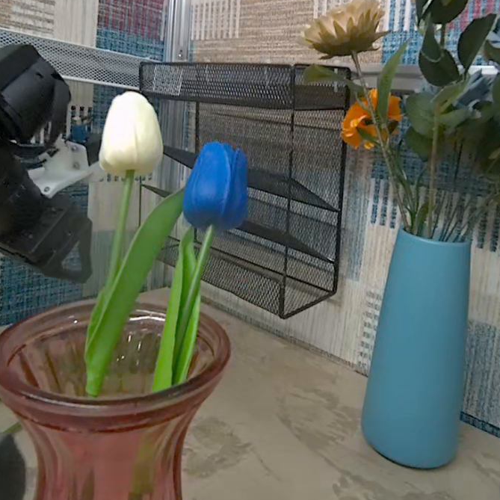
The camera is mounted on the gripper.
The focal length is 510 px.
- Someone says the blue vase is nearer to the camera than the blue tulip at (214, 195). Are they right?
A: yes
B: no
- B
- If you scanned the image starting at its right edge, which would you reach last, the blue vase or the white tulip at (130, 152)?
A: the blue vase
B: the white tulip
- B
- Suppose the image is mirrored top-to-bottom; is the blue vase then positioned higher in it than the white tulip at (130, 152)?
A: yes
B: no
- A
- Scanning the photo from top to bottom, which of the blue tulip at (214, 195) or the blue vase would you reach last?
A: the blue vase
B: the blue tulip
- A
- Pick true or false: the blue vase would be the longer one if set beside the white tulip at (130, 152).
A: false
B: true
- B
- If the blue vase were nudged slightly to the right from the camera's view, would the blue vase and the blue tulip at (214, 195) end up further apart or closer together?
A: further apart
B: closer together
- A
